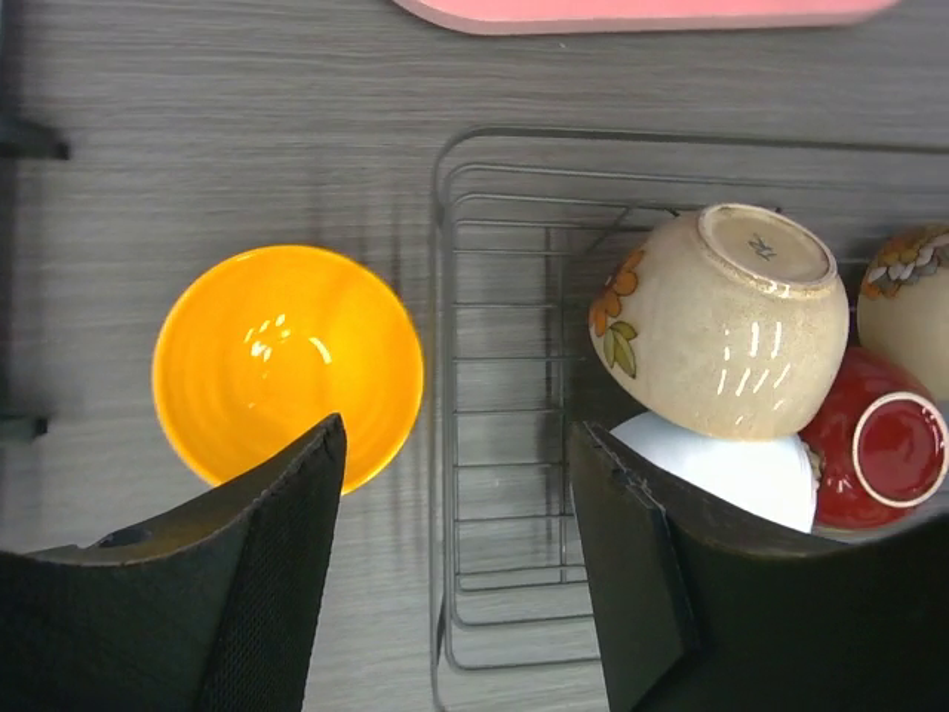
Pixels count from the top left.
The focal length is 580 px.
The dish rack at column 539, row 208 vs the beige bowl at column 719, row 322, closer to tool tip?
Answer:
beige bowl
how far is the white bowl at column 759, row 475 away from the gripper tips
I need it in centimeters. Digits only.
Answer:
16.8
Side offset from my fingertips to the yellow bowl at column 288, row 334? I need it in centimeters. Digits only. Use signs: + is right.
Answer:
-9.6
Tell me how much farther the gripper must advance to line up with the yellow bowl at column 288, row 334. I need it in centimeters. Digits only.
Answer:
12.9
